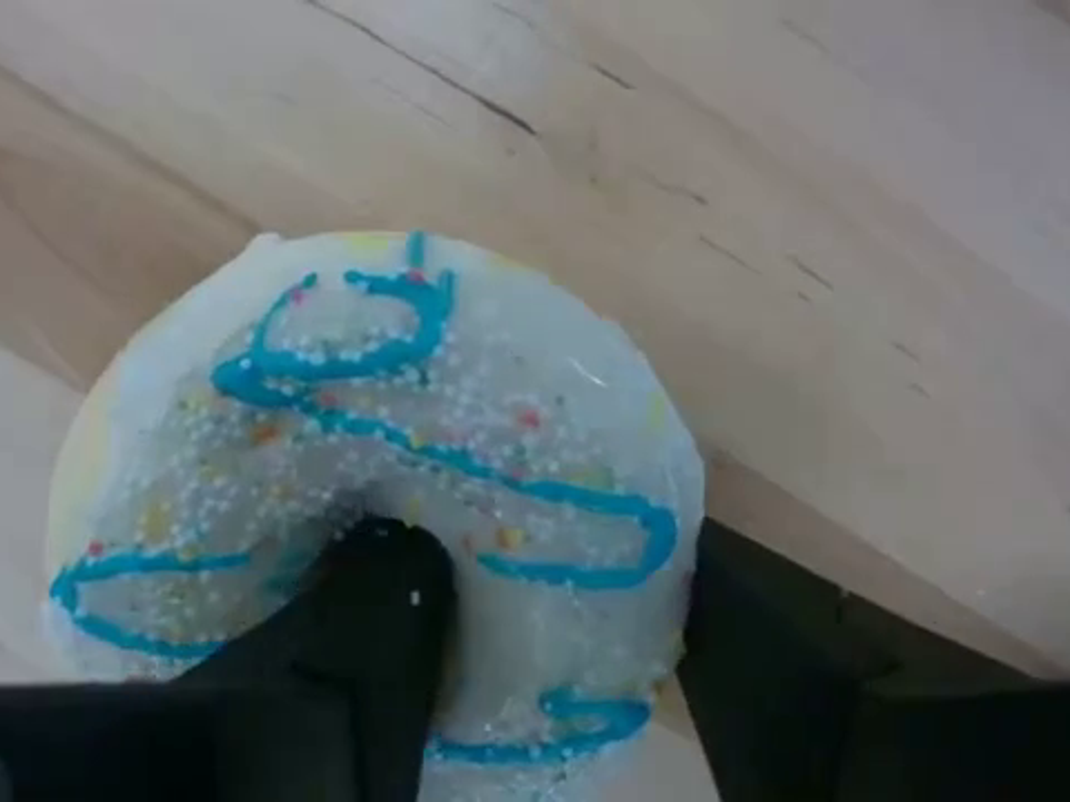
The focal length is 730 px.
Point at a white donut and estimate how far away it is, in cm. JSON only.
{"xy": [375, 375], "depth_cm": 7.4}
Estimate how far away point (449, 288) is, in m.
0.074
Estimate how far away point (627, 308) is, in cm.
10.0
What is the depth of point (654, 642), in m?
0.085
